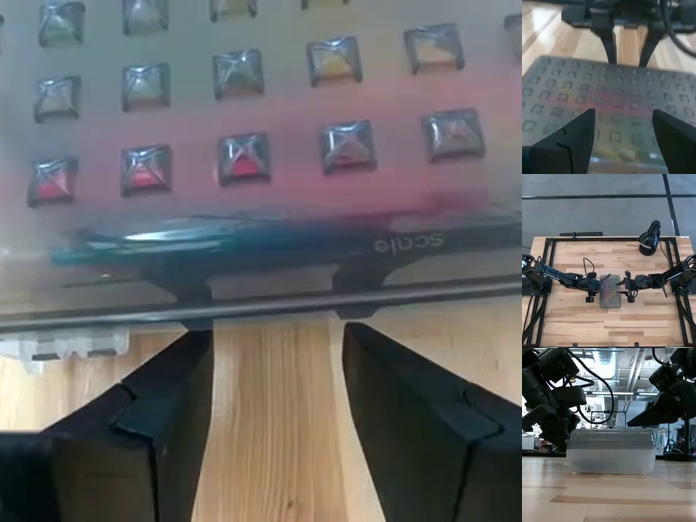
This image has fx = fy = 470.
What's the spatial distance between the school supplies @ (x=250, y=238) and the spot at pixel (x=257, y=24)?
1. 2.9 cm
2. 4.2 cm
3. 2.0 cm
2.
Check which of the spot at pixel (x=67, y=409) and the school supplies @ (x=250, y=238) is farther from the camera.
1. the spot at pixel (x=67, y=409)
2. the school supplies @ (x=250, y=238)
1.
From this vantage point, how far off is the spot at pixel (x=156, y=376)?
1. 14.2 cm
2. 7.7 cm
2.
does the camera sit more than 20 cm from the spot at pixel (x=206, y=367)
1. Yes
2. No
2.
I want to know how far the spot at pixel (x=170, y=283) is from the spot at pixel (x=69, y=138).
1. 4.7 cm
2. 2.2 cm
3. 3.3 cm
3.
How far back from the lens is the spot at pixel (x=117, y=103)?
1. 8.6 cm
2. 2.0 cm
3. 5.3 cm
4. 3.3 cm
1.
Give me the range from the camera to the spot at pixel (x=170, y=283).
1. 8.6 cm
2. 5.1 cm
1.
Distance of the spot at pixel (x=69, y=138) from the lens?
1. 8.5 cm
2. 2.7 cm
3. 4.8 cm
1.
